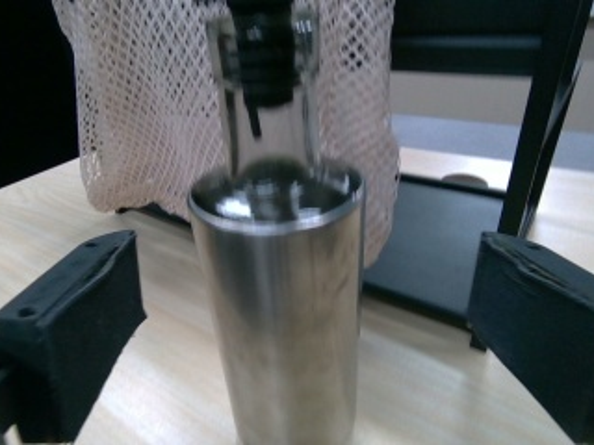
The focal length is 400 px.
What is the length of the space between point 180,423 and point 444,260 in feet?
0.838

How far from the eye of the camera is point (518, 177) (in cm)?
20.6

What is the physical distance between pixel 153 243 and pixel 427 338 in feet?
0.939

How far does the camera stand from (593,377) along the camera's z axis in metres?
0.069

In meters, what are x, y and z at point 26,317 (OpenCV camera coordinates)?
(-0.044, 0.016, 0.062)

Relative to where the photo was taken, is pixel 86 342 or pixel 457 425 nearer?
pixel 86 342

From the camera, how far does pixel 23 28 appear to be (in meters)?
1.151

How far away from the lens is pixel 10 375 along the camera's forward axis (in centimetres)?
6.2

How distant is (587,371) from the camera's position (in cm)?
7.0

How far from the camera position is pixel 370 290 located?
34.6cm

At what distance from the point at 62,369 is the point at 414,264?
1.100 ft

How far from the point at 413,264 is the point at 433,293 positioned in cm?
4.3

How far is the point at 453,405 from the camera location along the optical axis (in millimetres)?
259

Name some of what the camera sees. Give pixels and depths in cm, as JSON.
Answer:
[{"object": "dark base plate", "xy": [433, 245], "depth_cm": 39.2}, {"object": "bottle", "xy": [275, 306], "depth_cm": 14.2}]

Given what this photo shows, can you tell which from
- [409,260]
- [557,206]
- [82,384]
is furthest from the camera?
[557,206]

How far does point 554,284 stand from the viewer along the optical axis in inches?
2.99

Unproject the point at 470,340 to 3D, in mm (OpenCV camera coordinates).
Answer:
(127, 87, 305)

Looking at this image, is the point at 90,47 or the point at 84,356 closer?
the point at 84,356
